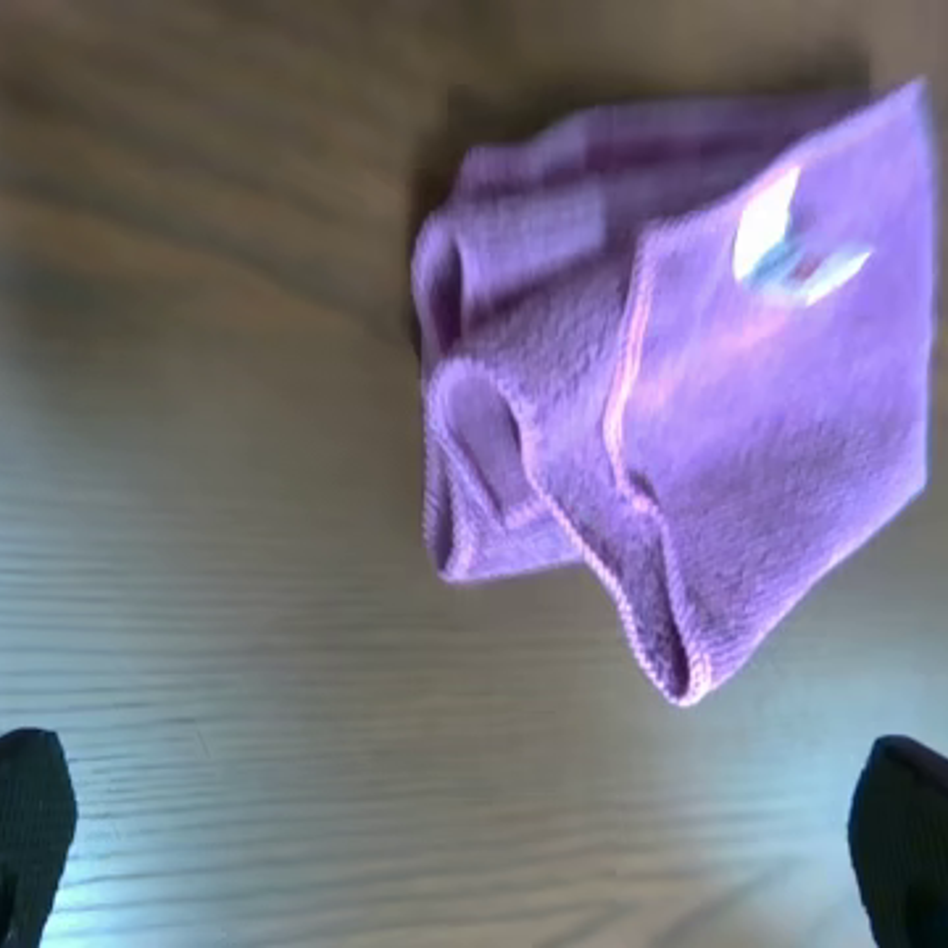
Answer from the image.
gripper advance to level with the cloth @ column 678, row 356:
5.2 inches
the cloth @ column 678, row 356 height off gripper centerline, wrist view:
up: 0.2 inches
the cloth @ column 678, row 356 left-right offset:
right: 2.2 inches
